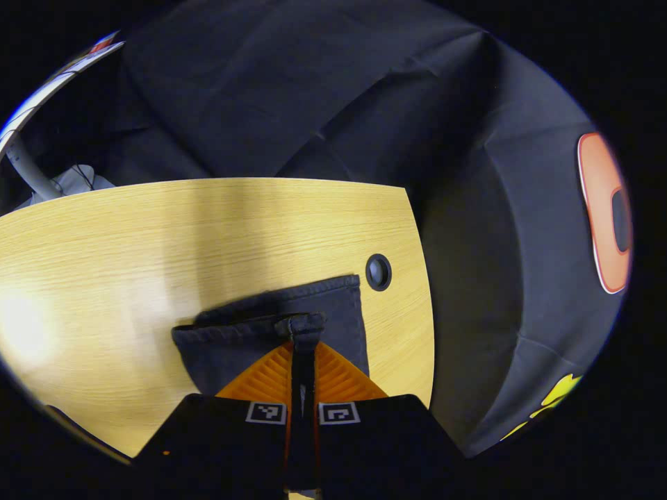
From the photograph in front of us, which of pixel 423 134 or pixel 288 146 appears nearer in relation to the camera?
pixel 423 134

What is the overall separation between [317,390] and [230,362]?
12.1 centimetres

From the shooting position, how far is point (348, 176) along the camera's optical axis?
22.00 inches

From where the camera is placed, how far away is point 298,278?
240 mm

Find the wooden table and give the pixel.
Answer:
(108, 264)

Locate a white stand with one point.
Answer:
(32, 173)

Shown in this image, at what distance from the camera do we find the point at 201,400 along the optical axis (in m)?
0.055

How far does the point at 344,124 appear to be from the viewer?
463 millimetres

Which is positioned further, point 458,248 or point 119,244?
point 458,248

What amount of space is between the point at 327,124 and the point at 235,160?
0.925 ft

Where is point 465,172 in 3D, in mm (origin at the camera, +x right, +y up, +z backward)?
(228, 147, -308)

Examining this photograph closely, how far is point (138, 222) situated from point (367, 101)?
501 millimetres

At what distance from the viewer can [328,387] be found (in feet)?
0.287

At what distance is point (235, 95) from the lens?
0.377 meters

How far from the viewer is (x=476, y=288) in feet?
1.078

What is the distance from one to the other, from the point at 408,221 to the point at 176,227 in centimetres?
38.2

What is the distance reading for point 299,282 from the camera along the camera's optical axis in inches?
9.44

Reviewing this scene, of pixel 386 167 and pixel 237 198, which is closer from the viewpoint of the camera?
pixel 237 198

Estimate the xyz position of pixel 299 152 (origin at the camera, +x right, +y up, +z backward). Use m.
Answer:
(-0.084, 0.300, -0.544)
